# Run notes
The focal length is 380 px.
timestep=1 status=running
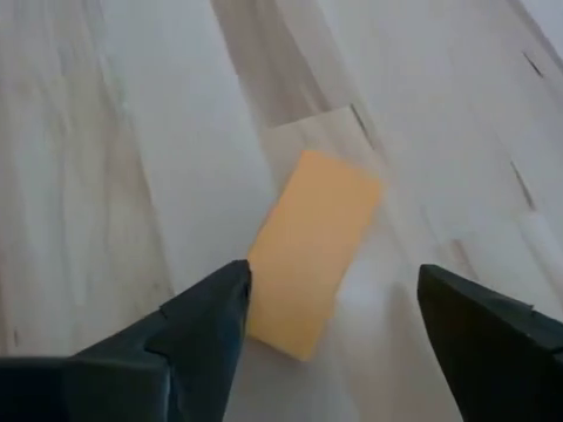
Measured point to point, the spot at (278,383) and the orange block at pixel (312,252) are 0.042 m apart.
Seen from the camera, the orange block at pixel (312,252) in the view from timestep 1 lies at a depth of 0.122 m.
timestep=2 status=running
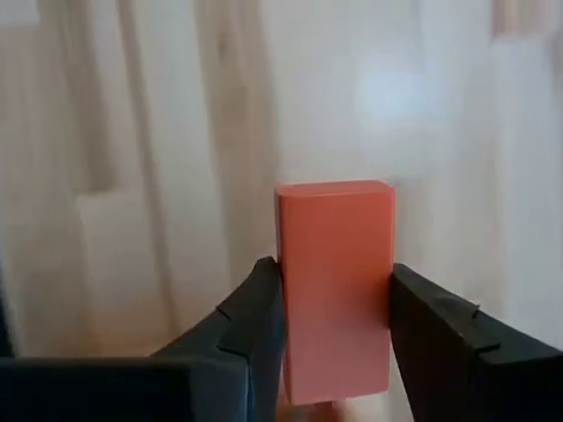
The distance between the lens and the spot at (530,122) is 0.231 m.
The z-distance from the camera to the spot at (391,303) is 0.094 m.
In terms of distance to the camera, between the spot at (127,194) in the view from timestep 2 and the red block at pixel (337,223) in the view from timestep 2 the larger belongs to the spot at (127,194) in the view from timestep 2.
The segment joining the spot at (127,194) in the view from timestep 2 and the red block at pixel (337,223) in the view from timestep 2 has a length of 0.178 m.
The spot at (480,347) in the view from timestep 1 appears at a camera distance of 0.075 m.
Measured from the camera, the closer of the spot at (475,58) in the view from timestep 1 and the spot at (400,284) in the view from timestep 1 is the spot at (400,284) in the view from timestep 1.
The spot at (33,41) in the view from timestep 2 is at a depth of 0.224 m.
